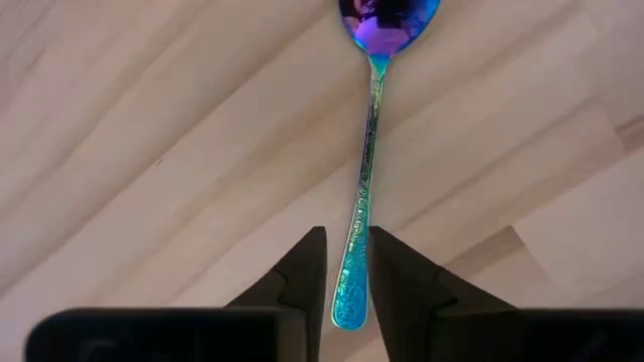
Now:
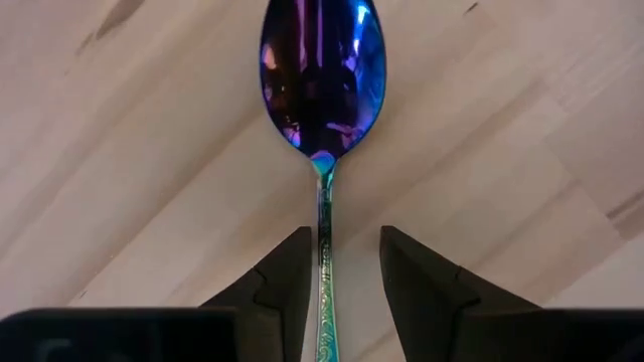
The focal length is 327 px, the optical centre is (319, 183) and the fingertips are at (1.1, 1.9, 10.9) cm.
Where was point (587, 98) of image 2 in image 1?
[619, 18]
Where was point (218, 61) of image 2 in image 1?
out of view
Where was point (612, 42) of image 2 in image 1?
out of view
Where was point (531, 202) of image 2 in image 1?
[550, 113]
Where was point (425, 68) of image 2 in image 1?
out of view
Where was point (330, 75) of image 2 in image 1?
out of view
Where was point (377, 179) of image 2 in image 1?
[424, 78]
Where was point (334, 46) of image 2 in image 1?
out of view
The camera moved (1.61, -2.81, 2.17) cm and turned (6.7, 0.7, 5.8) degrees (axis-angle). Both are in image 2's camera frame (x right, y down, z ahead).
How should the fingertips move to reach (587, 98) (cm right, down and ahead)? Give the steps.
Match in image 1: (619, 18)
Lens distortion: small
Without the rotation = (619, 18) rotated by (-6.7, -0.7, -5.8) degrees = (581, 38)
Disparity in y = 38 - 98 = -60 px
Pixels from centre = 38 - 183 = -145 px
Depth = (focal length * move down - pixels from centre * move ahead) / disparity = (327 * (-2.81) - (-145) * 2.17) / (-60) = (-918.87 - (-314.65)) / (-60) = -604.22 / (-60) = 10.1 cm
Right of the camera = (x - centre x) * depth / focal length = (587 - 319) * 10.1 / 327 = 8.3 cm
Down from the camera = (y - centre y) * depth / focal length = (98 - 183) * 10.1 / 327 = -2.6 cm
From the fingertips = (right, down, depth) - fingertips = (8.3, -2.6, 10.1) - (1.1, 1.9, 10.9) = (7.2, -4.5, -0.8) cm
Between the fingers? no
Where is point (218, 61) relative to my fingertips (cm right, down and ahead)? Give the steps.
Match in image 1: out of view, so can't triangulate
Depth by eye ~ 10.6 cm
Right of the camera = (x - centre x) * depth / focal length = (218 - 319) * 10.6 / 327 = -3.3 cm
Down from the camera = (y - centre y) * depth / focal length = (61 - 183) * 10.6 / 327 = -4.0 cm
From the fingertips = (right, down, depth) - fingertips = (-3.3, -4.0, 10.6) - (1.1, 1.9, 10.9) = (-4.4, -5.9, -0.3) cm
Between the fingers? no
